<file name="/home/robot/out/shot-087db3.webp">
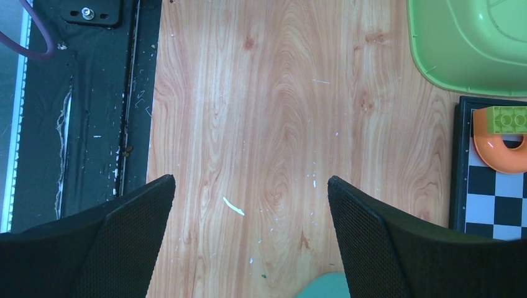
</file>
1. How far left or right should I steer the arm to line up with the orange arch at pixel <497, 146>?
Right 29.0 centimetres.
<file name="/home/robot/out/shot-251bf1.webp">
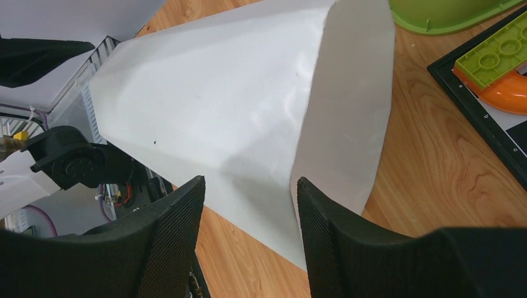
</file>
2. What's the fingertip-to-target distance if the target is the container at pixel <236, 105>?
4.4 centimetres.
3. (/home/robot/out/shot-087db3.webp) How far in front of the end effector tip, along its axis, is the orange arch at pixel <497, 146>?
12.7 centimetres.
